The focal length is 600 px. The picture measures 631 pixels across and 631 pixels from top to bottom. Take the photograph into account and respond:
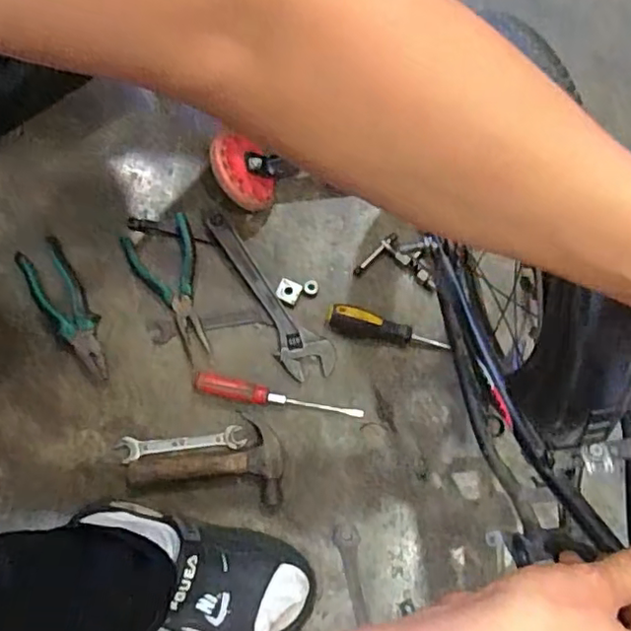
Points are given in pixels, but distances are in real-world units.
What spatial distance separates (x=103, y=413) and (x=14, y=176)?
33.1cm

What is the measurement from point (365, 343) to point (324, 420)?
105 mm

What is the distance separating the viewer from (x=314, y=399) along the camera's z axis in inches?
28.57

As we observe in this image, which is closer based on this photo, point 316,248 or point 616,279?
point 616,279

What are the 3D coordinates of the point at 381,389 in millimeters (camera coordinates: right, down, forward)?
(79, 90, 728)

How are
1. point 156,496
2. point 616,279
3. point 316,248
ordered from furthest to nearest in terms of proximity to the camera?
point 316,248 → point 156,496 → point 616,279

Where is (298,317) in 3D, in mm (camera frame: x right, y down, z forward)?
(-22, 3, 754)

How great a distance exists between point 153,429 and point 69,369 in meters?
0.125

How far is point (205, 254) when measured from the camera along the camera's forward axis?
0.773 meters

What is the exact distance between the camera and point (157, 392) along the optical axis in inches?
28.79

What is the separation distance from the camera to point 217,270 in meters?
0.771

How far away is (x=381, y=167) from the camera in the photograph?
0.254 metres

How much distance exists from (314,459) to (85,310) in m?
0.328

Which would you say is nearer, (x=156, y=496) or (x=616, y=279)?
(x=616, y=279)

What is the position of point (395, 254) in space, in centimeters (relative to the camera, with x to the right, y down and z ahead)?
(10.1, -7.7, 76.2)

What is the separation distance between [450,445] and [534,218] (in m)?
0.510

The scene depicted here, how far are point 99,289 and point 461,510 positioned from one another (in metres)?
0.519

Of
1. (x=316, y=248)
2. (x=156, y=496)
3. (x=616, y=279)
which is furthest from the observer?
(x=316, y=248)

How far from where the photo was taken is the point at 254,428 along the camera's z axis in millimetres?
717

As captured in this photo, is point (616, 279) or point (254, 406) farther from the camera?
point (254, 406)

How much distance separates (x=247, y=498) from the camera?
0.701 metres

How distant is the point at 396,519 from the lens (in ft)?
2.299

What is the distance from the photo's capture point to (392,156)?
250mm
